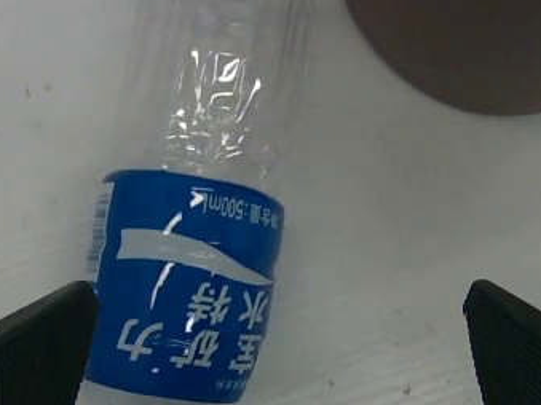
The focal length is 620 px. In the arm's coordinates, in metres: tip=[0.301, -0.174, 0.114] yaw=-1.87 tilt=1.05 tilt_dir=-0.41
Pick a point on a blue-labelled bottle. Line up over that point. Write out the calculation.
Blue-labelled bottle: pixel (187, 289)
Where the gripper would land: (247, 330)
Error right in the image: about -0.019 m
Error up in the image: about 0.012 m
Image right, in the arm's axes = (cos(yaw), sin(yaw)) = (cos(-1.87), sin(-1.87)) = (-0.295, -0.956)
Image up, in the arm's axes = (-sin(yaw), cos(yaw)) = (0.956, -0.295)
Move = error right * image right + error up * image up = -0.019 * (-0.295, -0.956) + 0.012 * (0.956, -0.295) = (0.017, 0.015) m
Goal = tip + move = (0.301, -0.174) + (0.017, 0.015) = (0.318, -0.159) m
Length of the move = sqrt(0.017^2 + 0.015^2) = 0.023 m
Lined up already (within 0.02 m)? 0.023 >= 0.02, so no
